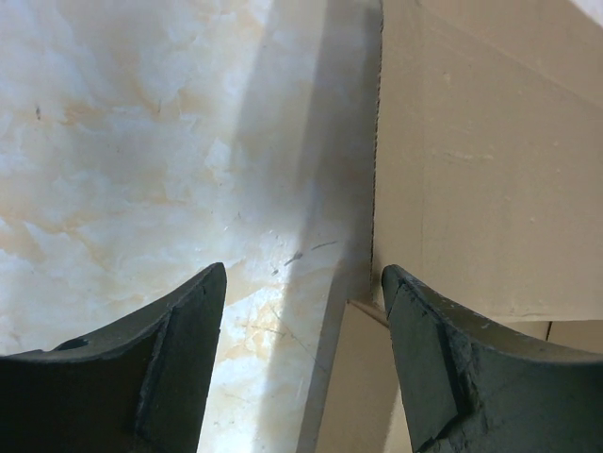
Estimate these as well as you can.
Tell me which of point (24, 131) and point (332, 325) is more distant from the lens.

Point (332, 325)

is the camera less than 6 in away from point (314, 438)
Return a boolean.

False

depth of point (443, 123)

9.4 in

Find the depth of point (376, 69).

9.5 in

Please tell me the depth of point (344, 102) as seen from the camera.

9.3 in

